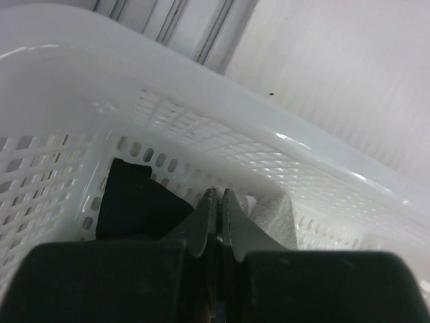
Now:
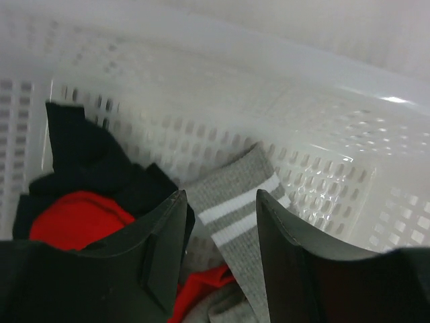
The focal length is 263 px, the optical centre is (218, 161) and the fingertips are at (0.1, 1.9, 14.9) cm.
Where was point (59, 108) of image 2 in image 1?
[128, 166]
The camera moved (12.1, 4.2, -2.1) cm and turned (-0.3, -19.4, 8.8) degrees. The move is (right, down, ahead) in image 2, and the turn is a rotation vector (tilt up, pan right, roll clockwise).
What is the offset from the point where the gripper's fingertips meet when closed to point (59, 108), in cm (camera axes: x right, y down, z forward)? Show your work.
Same point in image 1: (128, 166)
Lens distortion: small
Without the rotation = (128, 166) rotated by (0.3, 19.4, -8.8) degrees = (222, 171)
Parallax in x = 222 - 59 = 163 px
Pixels from centre = 222 - 218 = 4 px
Depth = (focal length × move right - pixels from centre × move ahead) / parallax = (263 × 12.1 - 4 × (-2.1)) / 163 = (3182.3 - (-8.4)) / 163 = 3190.7 / 163 = 19.6 cm
Right of the camera ≈ -12.0 cm
Down from the camera ≈ -4.0 cm
Offset = (right, down, depth) - fingertips = (-12.0, -4.0, 19.6) - (0.1, 1.9, 14.9) = (-12.1, -5.9, 4.7) cm
Between the fingers? no
